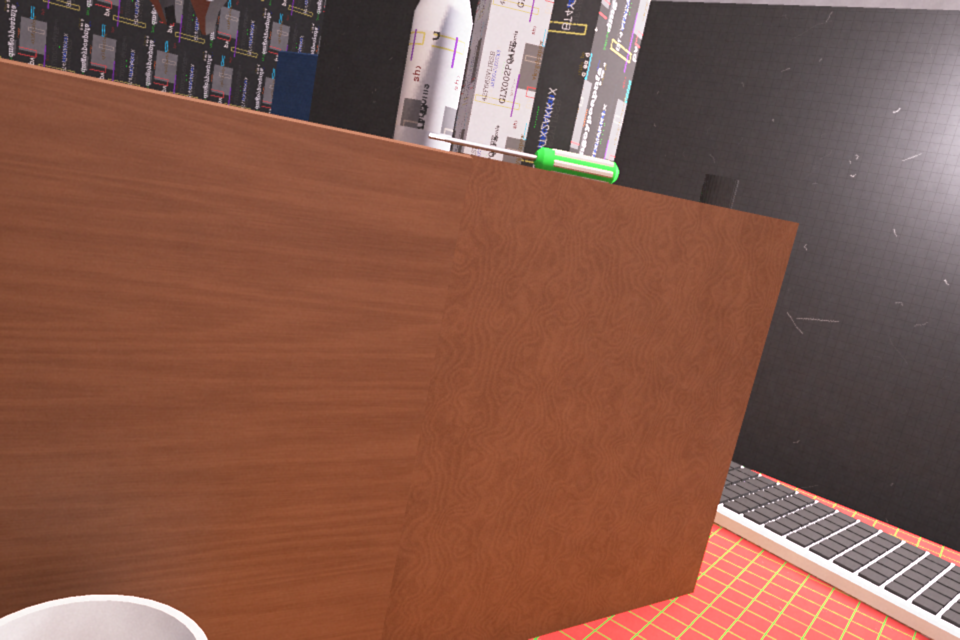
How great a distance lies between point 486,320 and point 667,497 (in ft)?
0.66

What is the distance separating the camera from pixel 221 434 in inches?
10.86

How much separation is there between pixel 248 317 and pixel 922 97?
2.453 ft

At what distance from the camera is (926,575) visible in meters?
0.57

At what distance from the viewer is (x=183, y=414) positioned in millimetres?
267

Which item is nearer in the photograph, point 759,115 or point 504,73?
point 504,73

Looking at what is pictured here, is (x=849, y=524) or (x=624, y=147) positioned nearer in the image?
(x=849, y=524)

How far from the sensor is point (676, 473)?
0.46 meters

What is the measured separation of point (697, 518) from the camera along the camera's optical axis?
48.4 centimetres

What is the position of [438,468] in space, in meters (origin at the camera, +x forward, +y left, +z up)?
(0.347, 0.020, -0.070)

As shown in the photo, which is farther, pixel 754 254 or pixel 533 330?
pixel 754 254

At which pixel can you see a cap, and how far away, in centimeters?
(718, 191), 44.4 centimeters

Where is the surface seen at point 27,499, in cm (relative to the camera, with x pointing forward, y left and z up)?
(24.8, 15.4, -6.1)

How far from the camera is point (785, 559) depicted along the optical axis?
581 millimetres

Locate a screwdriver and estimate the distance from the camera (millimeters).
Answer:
(552, 160), 447 millimeters

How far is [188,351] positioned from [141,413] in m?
0.03

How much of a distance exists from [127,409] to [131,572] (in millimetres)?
66

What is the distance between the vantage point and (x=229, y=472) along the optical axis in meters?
0.28

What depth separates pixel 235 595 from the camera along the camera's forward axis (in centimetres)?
29.7
